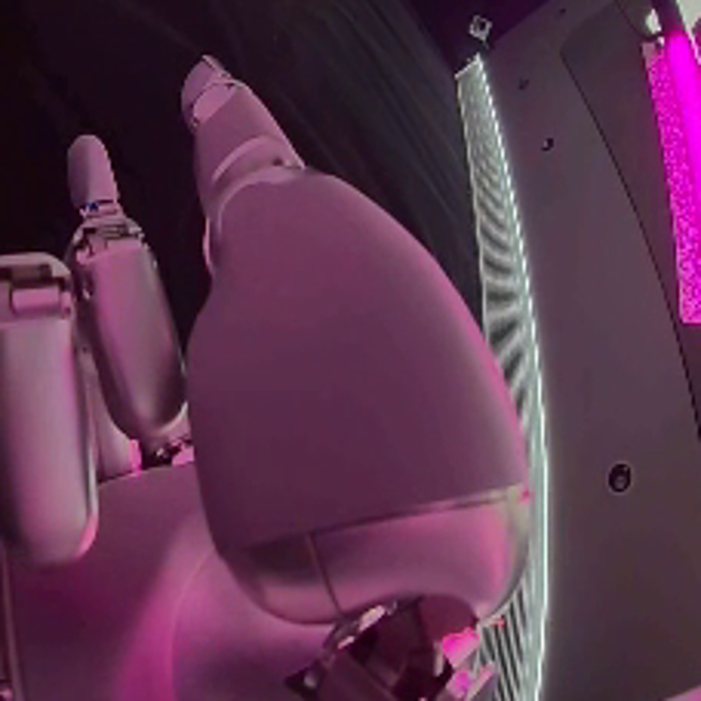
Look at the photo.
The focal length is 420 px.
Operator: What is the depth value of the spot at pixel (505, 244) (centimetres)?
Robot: Roughly 193 cm.
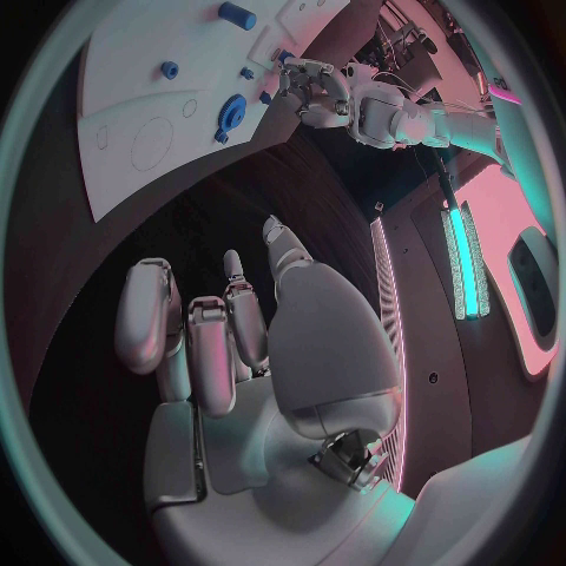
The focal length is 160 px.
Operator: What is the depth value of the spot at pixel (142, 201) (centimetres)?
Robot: Roughly 19 cm.
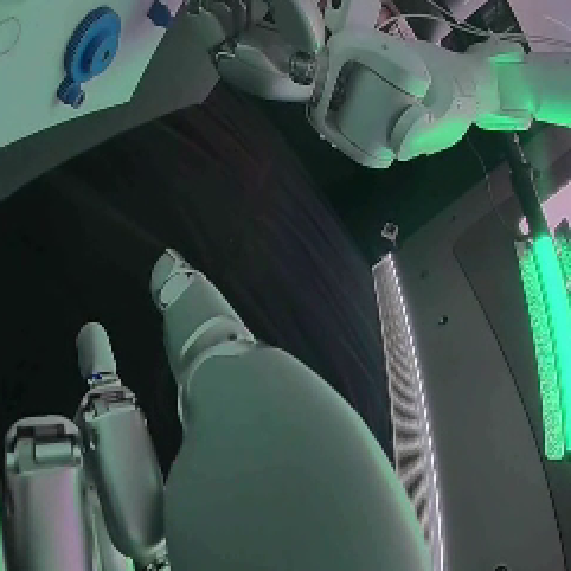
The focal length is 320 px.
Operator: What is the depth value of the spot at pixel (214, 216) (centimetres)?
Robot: Roughly 128 cm.
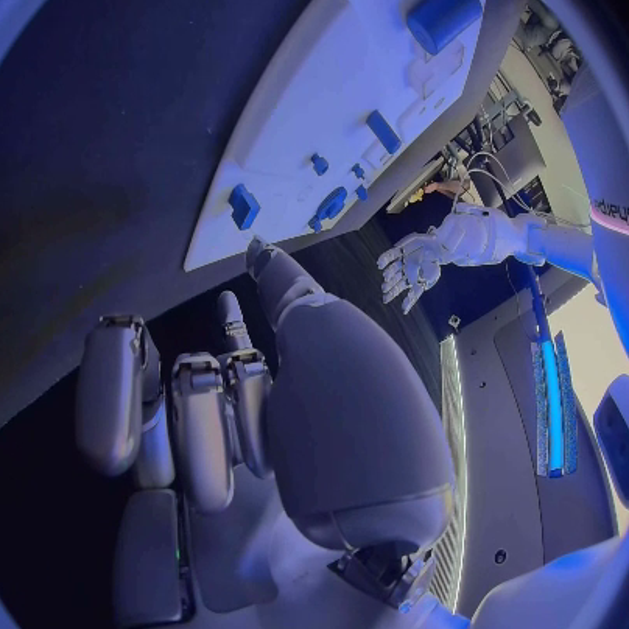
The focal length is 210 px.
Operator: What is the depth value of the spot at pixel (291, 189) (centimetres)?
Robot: Roughly 22 cm.
